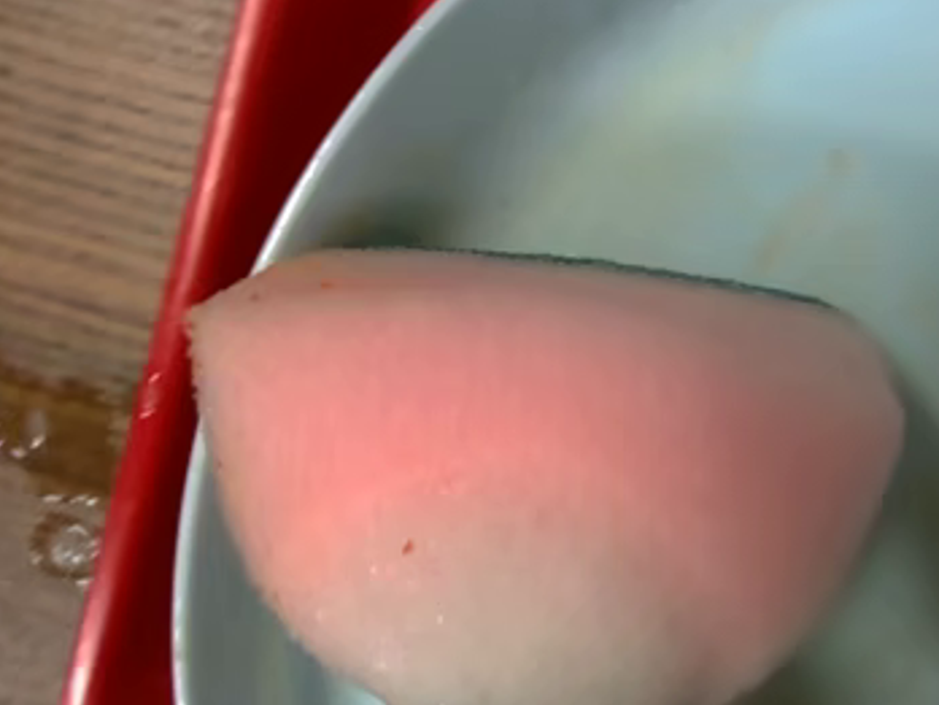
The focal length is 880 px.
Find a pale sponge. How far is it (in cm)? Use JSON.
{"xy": [557, 455], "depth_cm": 7.2}
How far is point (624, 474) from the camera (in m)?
0.07
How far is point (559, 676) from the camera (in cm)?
7.0
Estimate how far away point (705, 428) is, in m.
0.07
